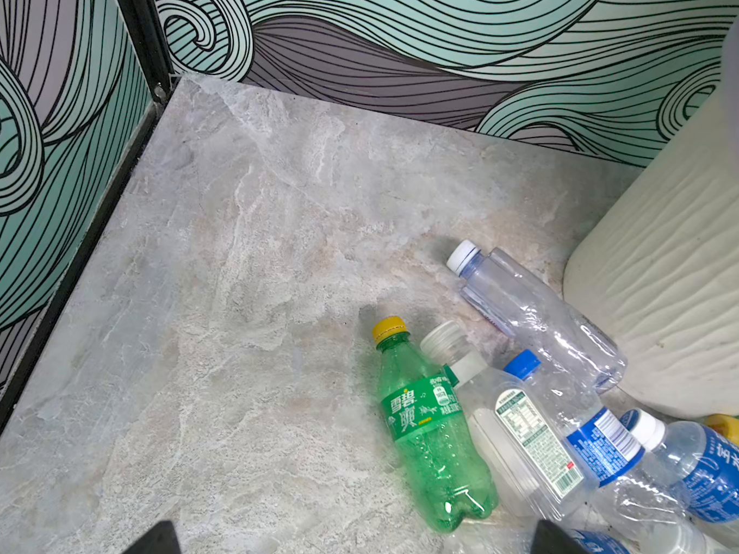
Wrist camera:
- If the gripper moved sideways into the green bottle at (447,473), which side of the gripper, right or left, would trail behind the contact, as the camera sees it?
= left
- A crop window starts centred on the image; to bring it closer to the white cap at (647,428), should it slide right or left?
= right
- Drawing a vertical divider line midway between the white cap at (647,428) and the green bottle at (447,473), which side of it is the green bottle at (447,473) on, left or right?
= left
